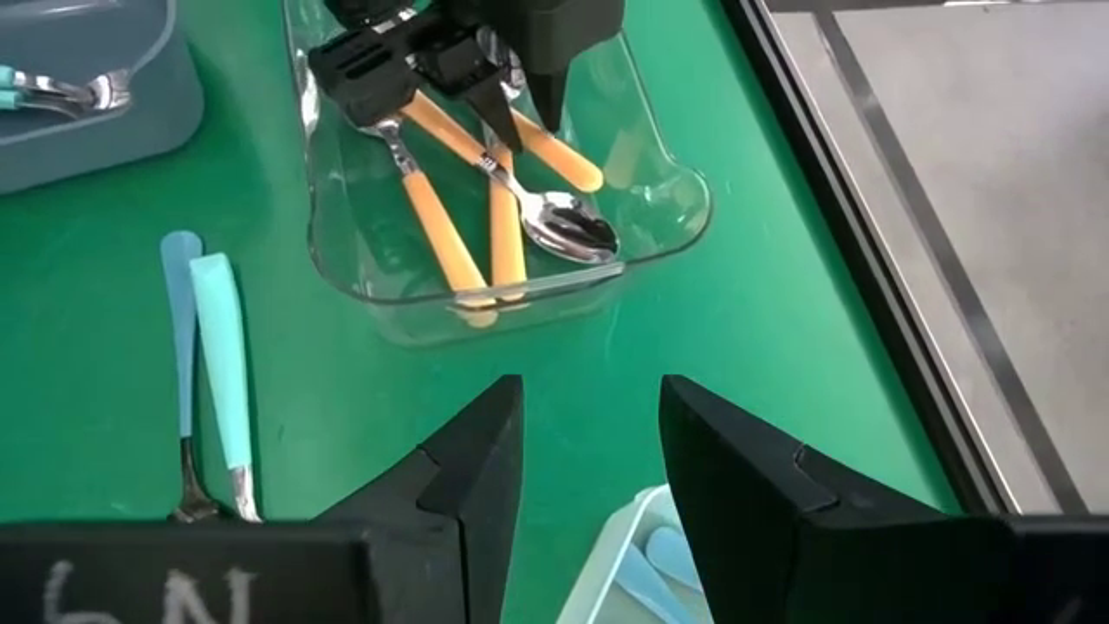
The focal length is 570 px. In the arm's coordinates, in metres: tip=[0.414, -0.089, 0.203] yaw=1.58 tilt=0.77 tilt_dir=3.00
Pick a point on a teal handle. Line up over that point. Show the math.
Teal handle: pixel (214, 278)
Spot straight below the gripper: (515, 494)
Gap right in the picture ~ -0.159 m
Gap up in the picture ~ 0.099 m
Picture right, in the arm's axes = (cos(yaw), sin(yaw)) = (cos(1.58), sin(1.58)) = (-0.009, 1.000)
Picture up, in the arm's axes = (-sin(yaw), cos(yaw)) = (-1.000, -0.009)
Move = gap right * picture right + gap up * picture up = -0.159 * (-0.009, 1.000) + 0.099 * (-1.000, -0.009) = (-0.098, -0.160) m
Target = tip + move = (0.414, -0.089) + (-0.098, -0.160) = (0.316, -0.249) m
Distance to move = sqrt((-0.098)**2 + (-0.160)**2) = 0.188 m
Lined up before moving (within 0.02 m)? 0.188 >= 0.02, so no
